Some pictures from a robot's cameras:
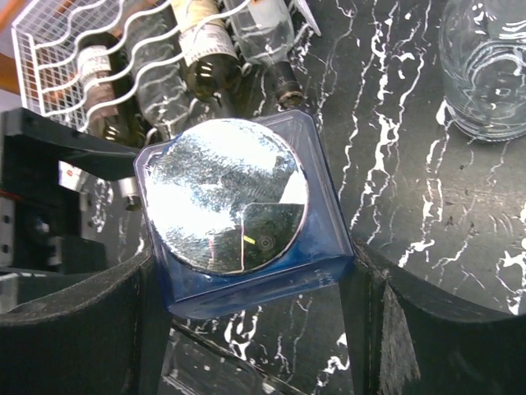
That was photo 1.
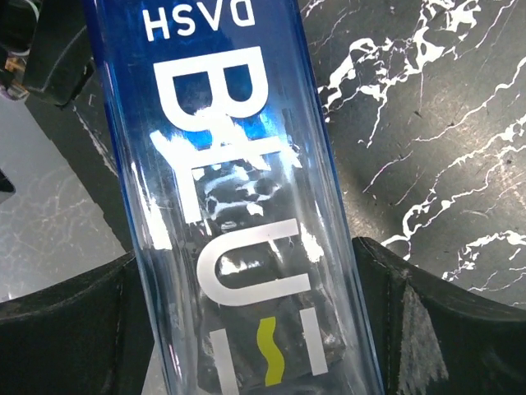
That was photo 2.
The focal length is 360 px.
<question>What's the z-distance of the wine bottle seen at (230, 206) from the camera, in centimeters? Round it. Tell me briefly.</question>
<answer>The wine bottle seen at (230, 206) sits about 10 cm away.</answer>
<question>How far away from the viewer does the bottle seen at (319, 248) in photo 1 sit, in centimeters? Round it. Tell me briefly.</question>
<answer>11 cm, roughly.</answer>
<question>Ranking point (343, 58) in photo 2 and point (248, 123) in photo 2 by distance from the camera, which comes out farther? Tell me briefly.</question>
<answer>Point (343, 58) in photo 2 is further.</answer>
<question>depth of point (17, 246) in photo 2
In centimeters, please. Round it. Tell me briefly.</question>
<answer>Point (17, 246) in photo 2 sits about 52 cm away.</answer>
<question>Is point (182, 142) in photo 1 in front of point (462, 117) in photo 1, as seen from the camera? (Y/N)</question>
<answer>Y</answer>
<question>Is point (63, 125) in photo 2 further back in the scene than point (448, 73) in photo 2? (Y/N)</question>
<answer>Y</answer>
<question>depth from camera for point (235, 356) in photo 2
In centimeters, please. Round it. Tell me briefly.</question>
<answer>About 10 cm.</answer>
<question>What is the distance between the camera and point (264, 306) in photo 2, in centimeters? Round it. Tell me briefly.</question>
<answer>Somewhere near 10 cm.</answer>
